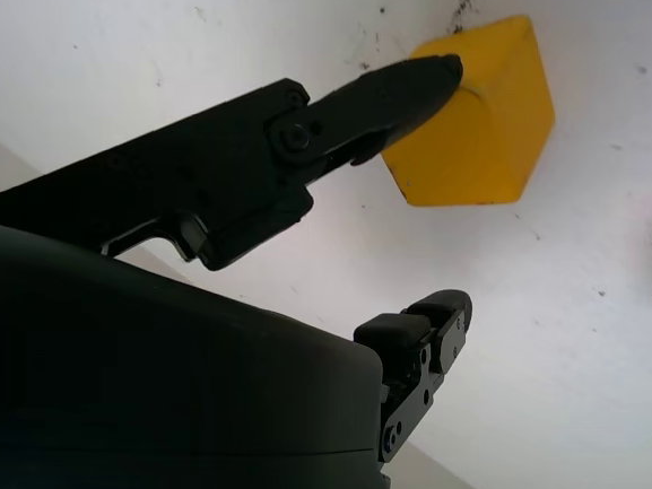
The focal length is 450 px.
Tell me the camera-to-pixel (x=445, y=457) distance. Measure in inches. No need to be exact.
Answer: Roughly 26 inches
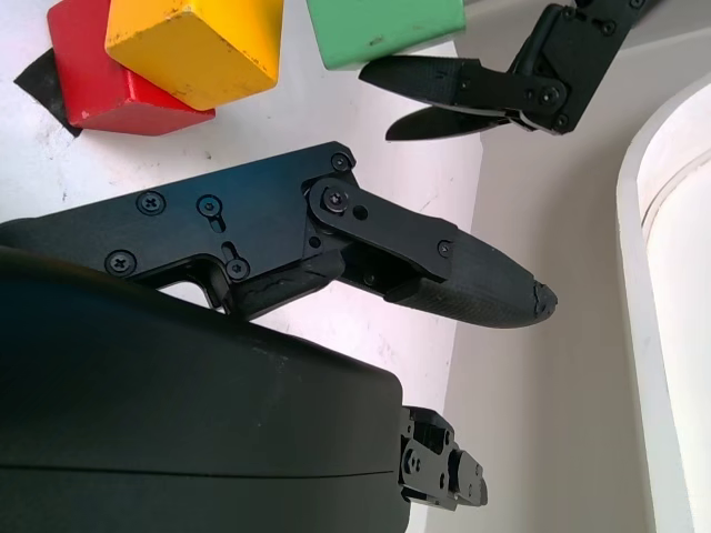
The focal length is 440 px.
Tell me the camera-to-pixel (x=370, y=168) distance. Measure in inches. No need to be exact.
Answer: Roughly 19 inches
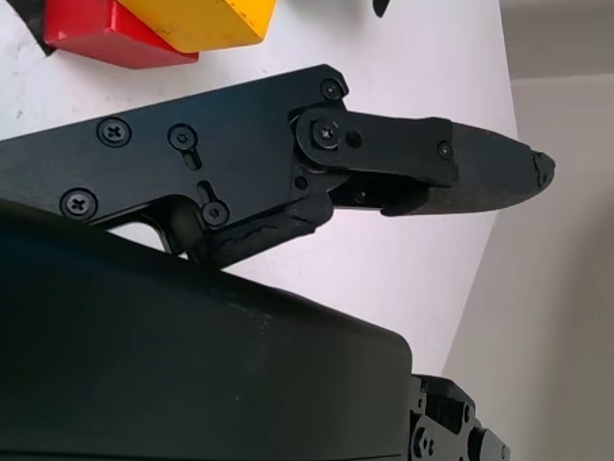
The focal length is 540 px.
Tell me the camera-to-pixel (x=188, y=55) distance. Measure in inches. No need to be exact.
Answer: Roughly 10 inches
